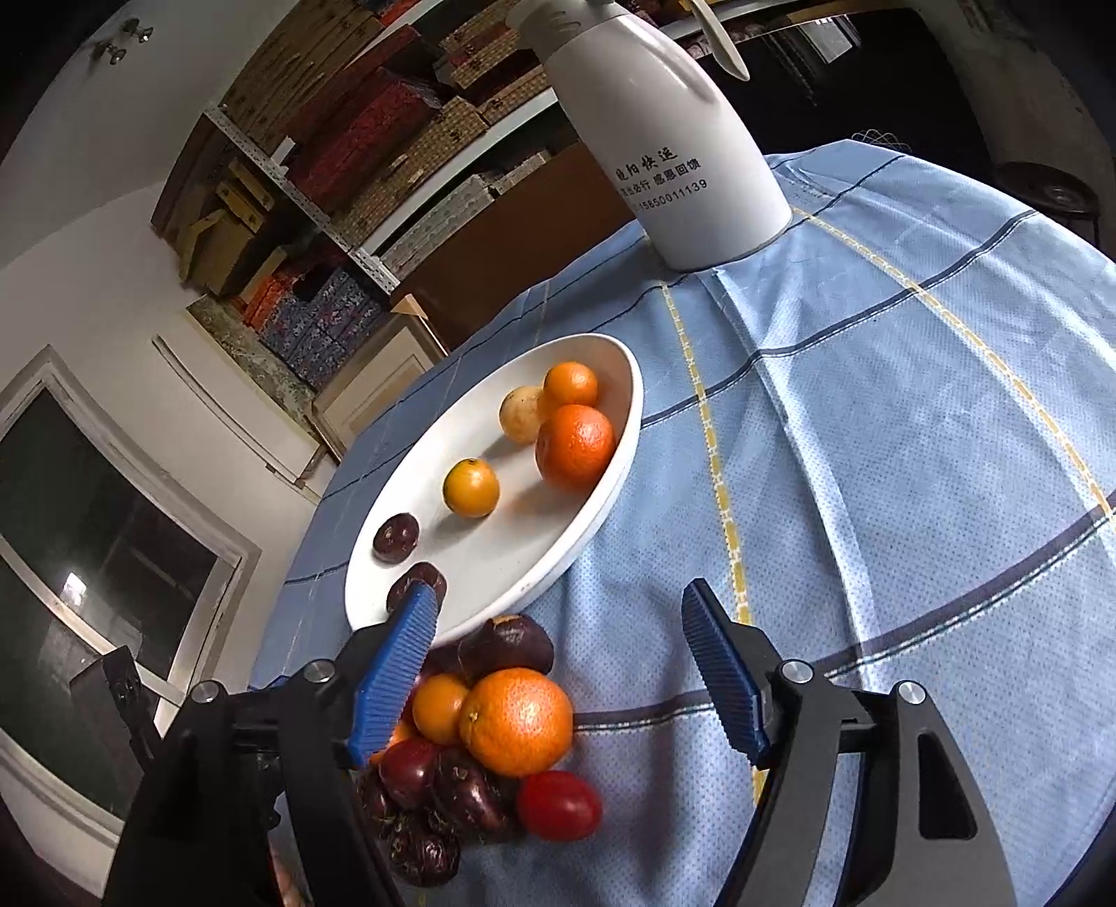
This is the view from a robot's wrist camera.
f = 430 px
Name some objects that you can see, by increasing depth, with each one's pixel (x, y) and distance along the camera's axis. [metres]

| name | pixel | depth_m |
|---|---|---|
| red cherry tomato | [553, 806] | 0.114 |
| dark red grape | [463, 792] | 0.123 |
| orange fruit | [517, 722] | 0.136 |
| dark red grape | [406, 769] | 0.148 |
| orange fruit | [437, 703] | 0.168 |
| orange fruit | [575, 446] | 0.205 |
| white oval plate | [495, 565] | 0.246 |
| orange fruit | [471, 490] | 0.266 |
| orange fruit | [568, 382] | 0.269 |
| yellow round fruit | [520, 420] | 0.289 |
| dark red grape | [397, 538] | 0.305 |
| patterned storage box | [459, 123] | 0.816 |
| patterned storage box | [330, 176] | 0.828 |
| patterned storage box | [474, 195] | 1.007 |

